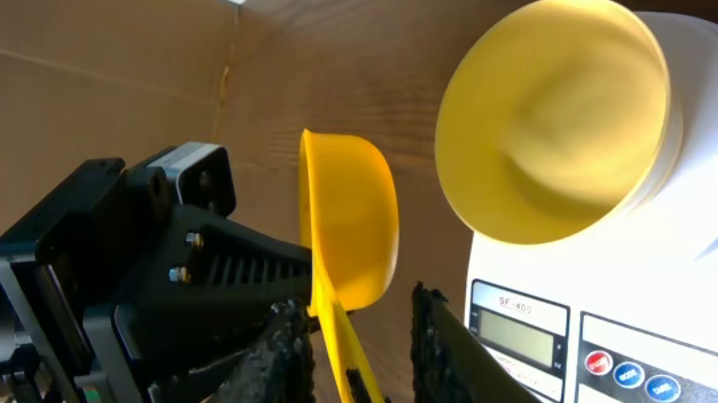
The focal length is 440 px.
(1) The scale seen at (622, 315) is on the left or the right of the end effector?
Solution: right
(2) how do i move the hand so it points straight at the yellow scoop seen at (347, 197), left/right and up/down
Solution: right by 0.000m and up by 0.007m
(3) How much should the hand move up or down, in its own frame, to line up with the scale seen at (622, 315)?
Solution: down by 0.079m
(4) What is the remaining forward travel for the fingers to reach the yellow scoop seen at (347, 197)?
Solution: 0.054m
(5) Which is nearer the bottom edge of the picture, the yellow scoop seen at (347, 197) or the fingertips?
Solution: the fingertips
